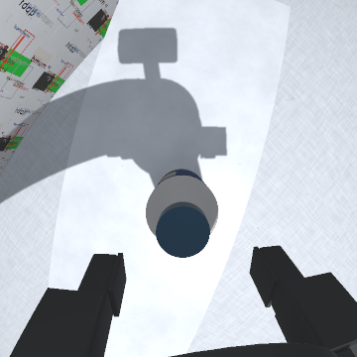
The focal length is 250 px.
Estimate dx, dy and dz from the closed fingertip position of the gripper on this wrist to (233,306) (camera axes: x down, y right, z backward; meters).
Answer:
(0.126, 0.069, -0.178)

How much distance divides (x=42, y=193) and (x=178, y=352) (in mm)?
292

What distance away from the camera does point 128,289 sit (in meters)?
0.293

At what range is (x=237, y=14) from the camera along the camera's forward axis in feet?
0.845

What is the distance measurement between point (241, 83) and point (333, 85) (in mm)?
131

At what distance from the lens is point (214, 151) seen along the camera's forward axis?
0.275 meters

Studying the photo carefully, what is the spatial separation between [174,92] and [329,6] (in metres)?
0.271

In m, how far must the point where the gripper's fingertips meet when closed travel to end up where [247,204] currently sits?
0.181

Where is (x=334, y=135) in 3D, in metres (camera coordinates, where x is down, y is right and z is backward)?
(-0.054, 0.200, -0.273)

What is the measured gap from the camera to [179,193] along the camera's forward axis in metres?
0.158

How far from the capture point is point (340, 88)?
266 millimetres

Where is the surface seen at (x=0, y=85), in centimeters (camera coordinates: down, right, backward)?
(-24.8, -46.8, -51.0)

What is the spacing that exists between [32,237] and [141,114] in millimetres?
216

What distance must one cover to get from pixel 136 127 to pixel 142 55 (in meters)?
0.086

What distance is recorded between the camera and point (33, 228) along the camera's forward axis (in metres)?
0.286

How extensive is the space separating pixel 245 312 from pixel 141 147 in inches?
10.06

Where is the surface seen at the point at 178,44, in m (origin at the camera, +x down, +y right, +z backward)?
(-0.157, 0.001, -0.262)

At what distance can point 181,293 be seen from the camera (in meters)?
0.293

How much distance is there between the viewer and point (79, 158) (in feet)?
0.906

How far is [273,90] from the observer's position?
0.267m
